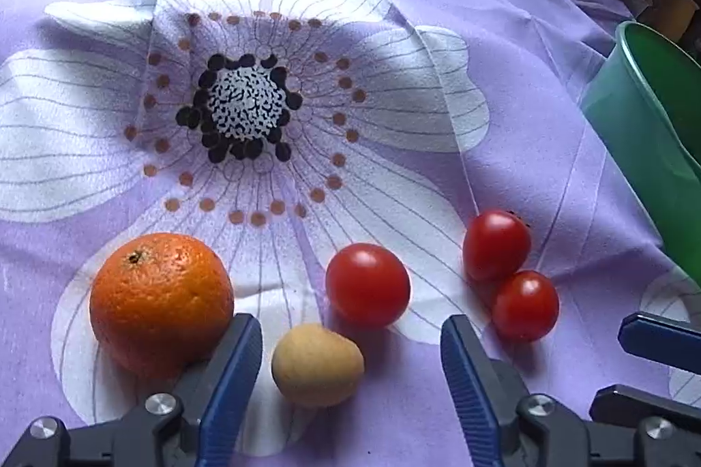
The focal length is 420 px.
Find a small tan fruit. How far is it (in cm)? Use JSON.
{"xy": [316, 365], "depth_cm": 10.8}
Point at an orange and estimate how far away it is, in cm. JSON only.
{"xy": [161, 301], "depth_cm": 9.2}
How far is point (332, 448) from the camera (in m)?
0.119
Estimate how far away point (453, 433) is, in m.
0.132
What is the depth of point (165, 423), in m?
0.069
